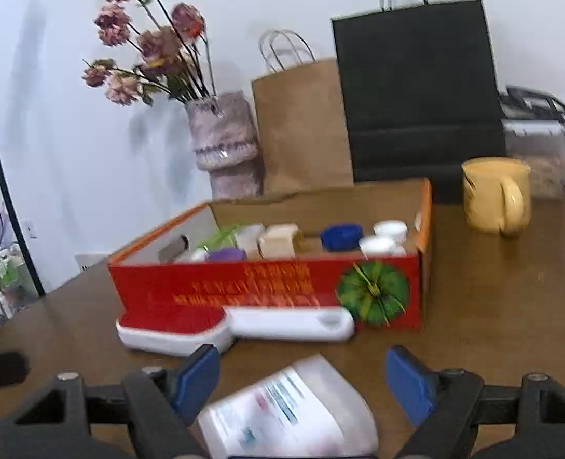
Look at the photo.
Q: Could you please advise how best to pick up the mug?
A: Grip it by the handle.
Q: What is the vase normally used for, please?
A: It is normally used for holding and displaying flowers.
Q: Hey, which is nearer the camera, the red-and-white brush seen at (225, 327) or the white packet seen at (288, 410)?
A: white packet
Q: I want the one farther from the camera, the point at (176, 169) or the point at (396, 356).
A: point at (176, 169)
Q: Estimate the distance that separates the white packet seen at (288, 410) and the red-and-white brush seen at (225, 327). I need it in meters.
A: 0.146
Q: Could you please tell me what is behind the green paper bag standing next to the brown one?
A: The bag next to the brown one is actually black, and a pale wall is behind it.
